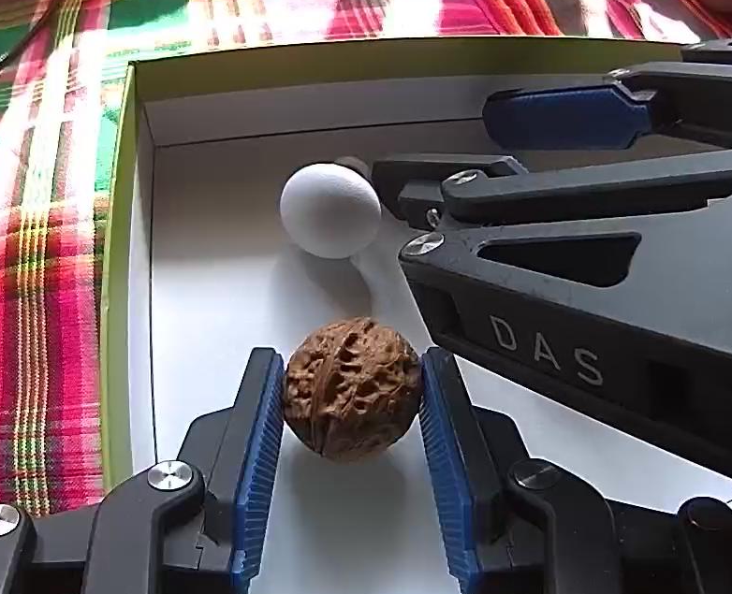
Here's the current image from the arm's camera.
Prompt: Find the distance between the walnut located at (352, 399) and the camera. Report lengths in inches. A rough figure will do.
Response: 4 in.

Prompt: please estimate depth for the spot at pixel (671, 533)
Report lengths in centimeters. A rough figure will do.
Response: 7 cm.

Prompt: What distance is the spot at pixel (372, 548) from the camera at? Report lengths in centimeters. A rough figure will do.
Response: 12 cm.

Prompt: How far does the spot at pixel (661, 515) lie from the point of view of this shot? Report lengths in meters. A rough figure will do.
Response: 0.08 m.

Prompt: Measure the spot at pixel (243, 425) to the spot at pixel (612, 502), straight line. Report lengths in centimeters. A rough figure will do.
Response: 6 cm.

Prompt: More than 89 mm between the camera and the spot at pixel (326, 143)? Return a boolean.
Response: True

